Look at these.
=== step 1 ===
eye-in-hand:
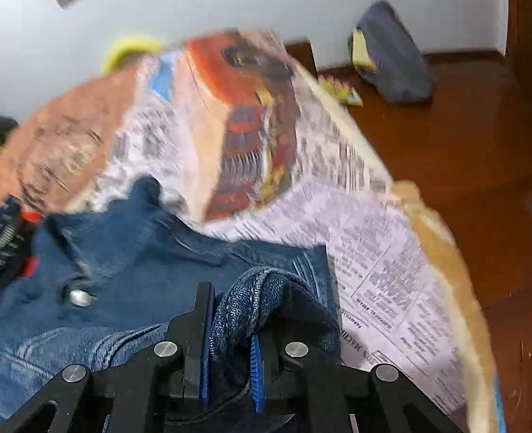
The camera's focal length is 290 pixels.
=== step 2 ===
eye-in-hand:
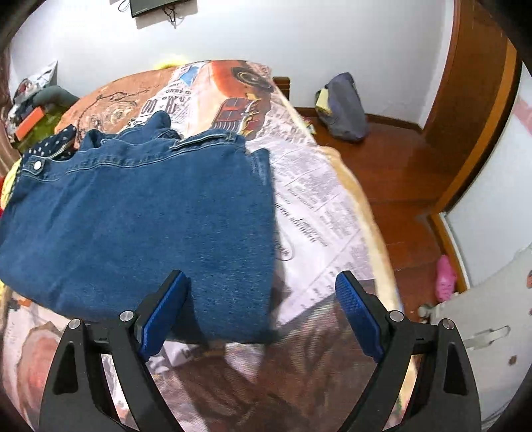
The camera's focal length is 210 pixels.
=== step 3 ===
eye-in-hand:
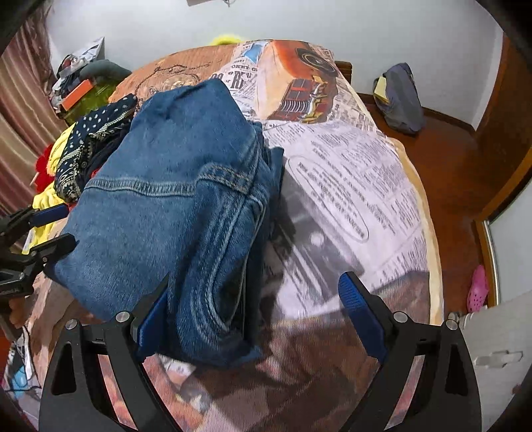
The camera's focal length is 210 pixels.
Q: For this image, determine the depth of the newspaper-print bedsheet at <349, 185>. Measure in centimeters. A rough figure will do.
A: 20 cm
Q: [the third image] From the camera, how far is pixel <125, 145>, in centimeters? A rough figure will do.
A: 21 cm
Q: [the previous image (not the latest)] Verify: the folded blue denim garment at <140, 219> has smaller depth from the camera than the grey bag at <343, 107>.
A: Yes
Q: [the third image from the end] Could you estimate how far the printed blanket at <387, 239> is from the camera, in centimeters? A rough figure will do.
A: 25 cm
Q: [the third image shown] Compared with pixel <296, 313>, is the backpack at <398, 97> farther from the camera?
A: Yes
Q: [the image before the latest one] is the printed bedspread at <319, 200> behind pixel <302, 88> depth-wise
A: No
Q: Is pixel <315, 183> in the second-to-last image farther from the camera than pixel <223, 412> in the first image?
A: Yes
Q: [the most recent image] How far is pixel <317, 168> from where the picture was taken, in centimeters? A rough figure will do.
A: 22 cm
